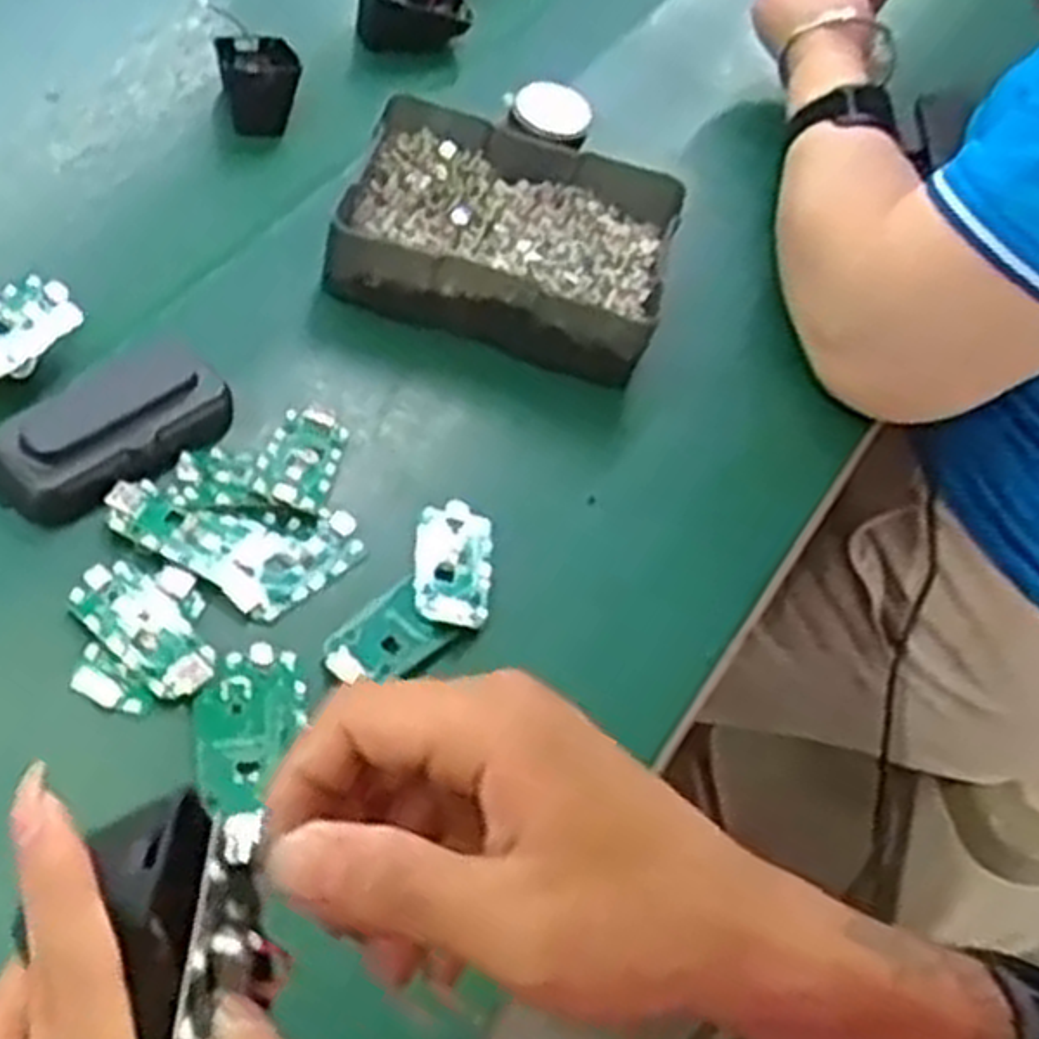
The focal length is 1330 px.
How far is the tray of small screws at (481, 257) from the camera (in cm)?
66.5
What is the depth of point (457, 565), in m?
0.550
